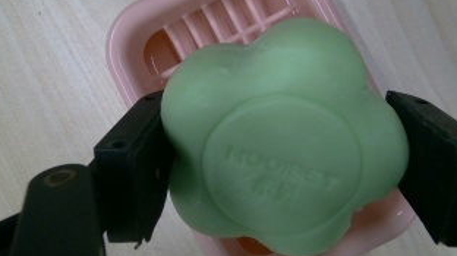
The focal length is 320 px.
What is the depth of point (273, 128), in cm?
6.8
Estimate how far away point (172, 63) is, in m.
0.135
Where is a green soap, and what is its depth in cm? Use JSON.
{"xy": [286, 133], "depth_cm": 6.8}
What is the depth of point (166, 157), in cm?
8.1
